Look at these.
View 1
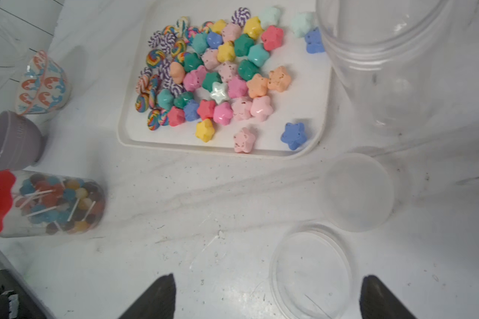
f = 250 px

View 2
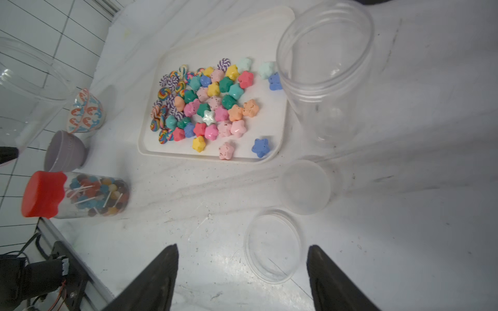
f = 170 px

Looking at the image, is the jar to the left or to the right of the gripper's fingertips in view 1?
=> left
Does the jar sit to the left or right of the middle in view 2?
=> left
